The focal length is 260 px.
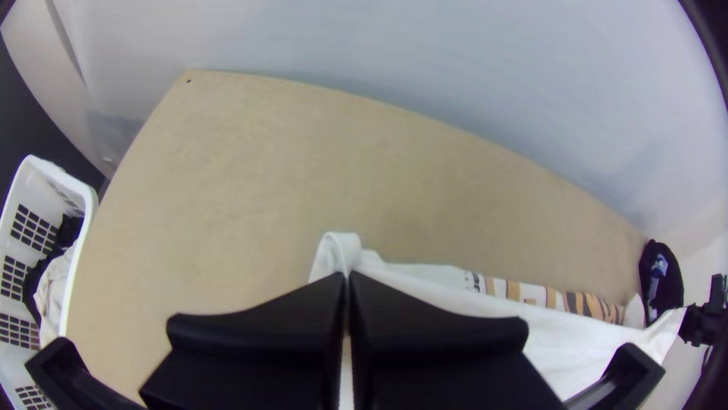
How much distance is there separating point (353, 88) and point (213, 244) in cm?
25.4

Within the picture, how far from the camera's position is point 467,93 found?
0.288 metres

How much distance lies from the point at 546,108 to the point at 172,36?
1.758 feet

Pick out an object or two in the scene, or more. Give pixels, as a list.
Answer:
- white basket (92, 205)

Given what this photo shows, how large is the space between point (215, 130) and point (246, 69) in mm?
112

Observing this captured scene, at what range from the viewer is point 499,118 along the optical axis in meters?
0.307

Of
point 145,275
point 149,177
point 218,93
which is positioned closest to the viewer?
point 145,275

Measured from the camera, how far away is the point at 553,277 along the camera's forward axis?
24.7cm

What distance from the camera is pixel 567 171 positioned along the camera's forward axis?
345 millimetres

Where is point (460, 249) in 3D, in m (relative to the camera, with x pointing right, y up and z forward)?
(0.117, -0.040, 0.246)

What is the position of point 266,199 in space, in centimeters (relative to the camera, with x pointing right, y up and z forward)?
(-7.5, 1.0, 24.1)

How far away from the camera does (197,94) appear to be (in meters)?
0.284

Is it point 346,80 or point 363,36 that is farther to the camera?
point 346,80

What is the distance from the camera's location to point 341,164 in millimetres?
266

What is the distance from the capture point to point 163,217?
218 mm

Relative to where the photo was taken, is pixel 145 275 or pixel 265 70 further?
pixel 265 70

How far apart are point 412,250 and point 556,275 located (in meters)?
0.215

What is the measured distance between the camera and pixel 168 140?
0.829 feet
